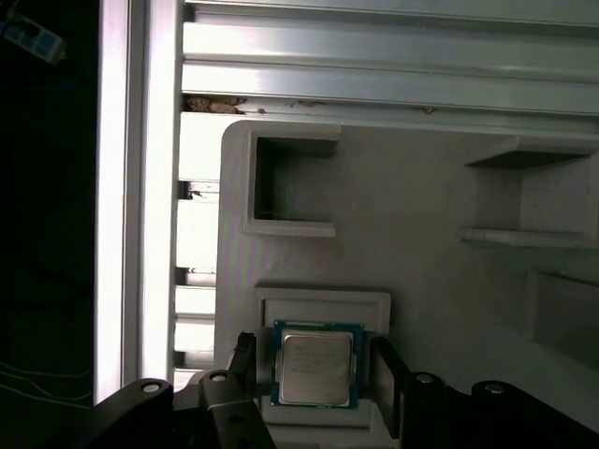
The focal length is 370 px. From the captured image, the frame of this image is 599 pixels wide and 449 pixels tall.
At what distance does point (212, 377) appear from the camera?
4.31 inches

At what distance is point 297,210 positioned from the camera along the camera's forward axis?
6.48 inches

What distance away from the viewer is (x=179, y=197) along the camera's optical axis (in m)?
0.174

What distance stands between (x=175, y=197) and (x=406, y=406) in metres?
0.129

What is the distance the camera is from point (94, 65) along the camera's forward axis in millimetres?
971

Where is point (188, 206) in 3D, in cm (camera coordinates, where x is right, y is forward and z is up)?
(-5.1, 17.2, 1.2)

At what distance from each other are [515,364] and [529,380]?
0.034 ft

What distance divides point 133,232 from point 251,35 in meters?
0.106

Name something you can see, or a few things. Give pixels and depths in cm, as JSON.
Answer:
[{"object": "pale grey fixture tray", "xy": [421, 207], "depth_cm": 16.5}, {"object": "ribbed metal worktop", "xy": [374, 56], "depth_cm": 16.9}, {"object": "cpu", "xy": [317, 368], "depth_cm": 15.5}]

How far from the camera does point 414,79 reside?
0.558ft

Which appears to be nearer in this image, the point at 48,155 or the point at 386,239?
the point at 386,239

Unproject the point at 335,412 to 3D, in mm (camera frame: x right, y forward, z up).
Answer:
(17, 161, -79)

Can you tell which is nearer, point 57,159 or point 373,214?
point 373,214

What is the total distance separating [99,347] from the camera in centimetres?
17.3

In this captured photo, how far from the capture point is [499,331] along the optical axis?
169 millimetres

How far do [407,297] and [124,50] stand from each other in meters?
0.170

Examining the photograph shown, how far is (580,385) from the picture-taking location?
0.561ft

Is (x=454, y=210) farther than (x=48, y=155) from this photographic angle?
No
